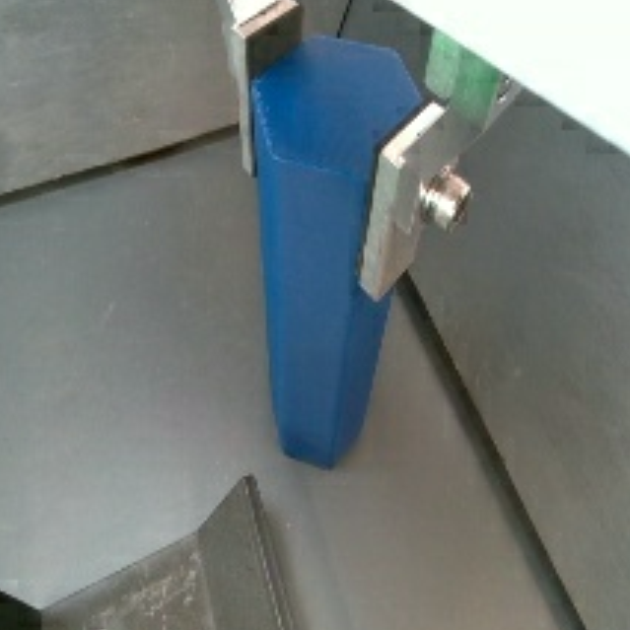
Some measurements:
Q: What depth would a depth sensor at the camera report for pixel x=329, y=522?
(A) 22.7 cm (B) 32.4 cm
A: (A)
Q: what's the real distance pixel x=548, y=36 to pixel x=335, y=315
(A) 9.3 cm (B) 5.4 cm (C) 16.2 cm (D) 3.1 cm
A: (A)
Q: Pixel x=99, y=306 — depth?
(A) 2.6 cm (B) 12.4 cm (C) 5.7 cm (D) 27.3 cm
A: (D)
Q: ok so pixel x=554, y=235 and pixel x=548, y=36, which one is further away from the camera in this shot
(A) pixel x=548, y=36 (B) pixel x=554, y=235
A: (B)
Q: Pixel x=335, y=315 or pixel x=84, y=63: which one is nearer the camera?
(A) pixel x=335, y=315 (B) pixel x=84, y=63
A: (A)
Q: What is the depth value of pixel x=383, y=380?
(A) 26.2 cm (B) 12.1 cm (C) 5.6 cm (D) 56.5 cm
A: (A)
